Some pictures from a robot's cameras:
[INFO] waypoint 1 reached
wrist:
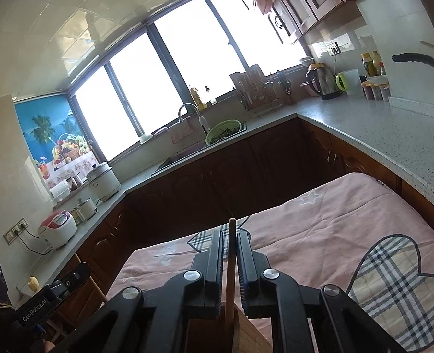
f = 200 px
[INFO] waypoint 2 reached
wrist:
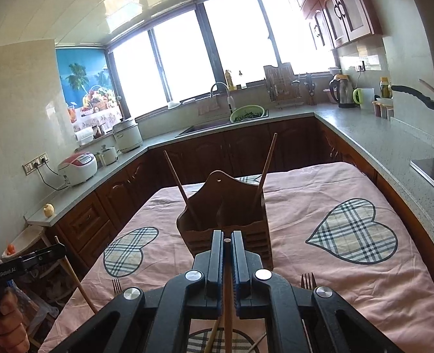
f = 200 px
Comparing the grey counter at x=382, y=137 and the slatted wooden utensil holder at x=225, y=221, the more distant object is the grey counter.
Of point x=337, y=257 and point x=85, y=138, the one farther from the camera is point x=85, y=138.
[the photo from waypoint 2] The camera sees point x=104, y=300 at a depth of 0.32 metres.
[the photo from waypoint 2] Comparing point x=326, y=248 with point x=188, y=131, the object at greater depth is point x=188, y=131.
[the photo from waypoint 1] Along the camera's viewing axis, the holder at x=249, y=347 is 0.12 metres out.
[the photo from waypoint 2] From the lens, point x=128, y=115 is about 2.21 metres away.
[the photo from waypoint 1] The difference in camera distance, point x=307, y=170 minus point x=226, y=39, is -0.34 metres.
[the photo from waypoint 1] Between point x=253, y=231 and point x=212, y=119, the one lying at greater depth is point x=212, y=119.
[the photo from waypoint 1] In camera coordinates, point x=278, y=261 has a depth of 0.32 metres.
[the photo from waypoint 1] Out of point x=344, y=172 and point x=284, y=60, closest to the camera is point x=344, y=172.
